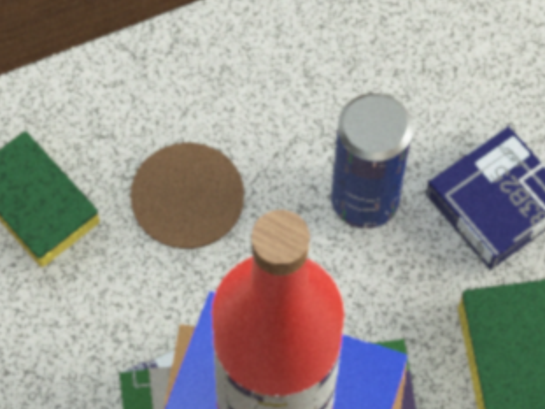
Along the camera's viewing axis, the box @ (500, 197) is 140 centimeters out.
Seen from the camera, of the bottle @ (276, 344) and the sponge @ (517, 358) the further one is the sponge.
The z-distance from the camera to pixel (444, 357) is 138 centimeters.
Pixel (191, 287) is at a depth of 140 centimeters.
